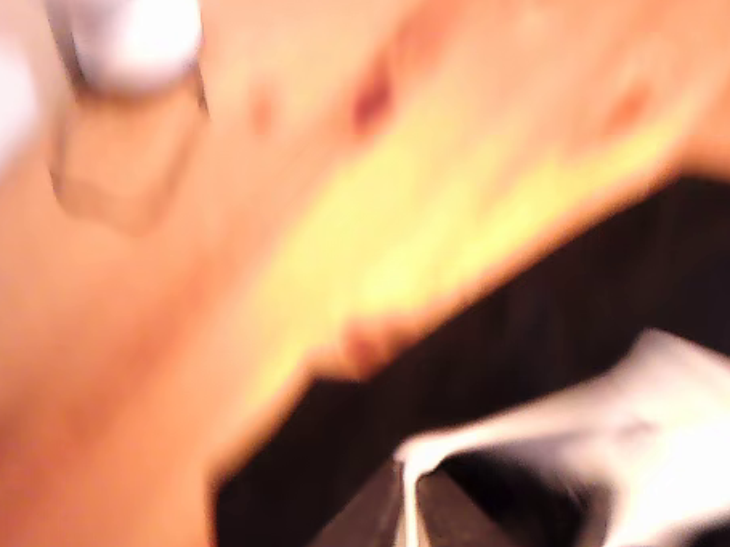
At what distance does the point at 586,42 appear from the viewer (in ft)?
1.217

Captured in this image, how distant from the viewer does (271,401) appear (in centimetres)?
33.7

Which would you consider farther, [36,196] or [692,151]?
[36,196]

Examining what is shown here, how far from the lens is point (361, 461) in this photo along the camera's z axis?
29.8 centimetres

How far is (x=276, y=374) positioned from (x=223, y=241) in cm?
9.2

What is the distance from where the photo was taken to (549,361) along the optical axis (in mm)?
290

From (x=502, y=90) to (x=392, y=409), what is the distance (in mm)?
177

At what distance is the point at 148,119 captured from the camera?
47.3 centimetres

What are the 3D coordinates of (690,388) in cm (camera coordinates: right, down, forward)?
(12.1, 4.3, 26.4)

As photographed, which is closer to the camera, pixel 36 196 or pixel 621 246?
pixel 621 246

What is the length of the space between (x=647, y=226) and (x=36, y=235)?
355 millimetres

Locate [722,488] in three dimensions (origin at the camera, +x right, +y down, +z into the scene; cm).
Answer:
(12.4, 7.5, 24.4)

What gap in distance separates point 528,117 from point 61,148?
0.305 m

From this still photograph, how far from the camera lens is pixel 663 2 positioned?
365 mm

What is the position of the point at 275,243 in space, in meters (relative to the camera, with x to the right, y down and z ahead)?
(-0.047, -0.016, 0.385)

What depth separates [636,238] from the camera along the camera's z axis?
0.304 m

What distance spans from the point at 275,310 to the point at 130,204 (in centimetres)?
13.5

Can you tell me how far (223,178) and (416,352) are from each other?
0.170 meters

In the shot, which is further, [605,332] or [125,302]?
[125,302]

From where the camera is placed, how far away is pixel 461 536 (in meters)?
0.090

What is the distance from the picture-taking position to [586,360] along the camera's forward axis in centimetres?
28.4
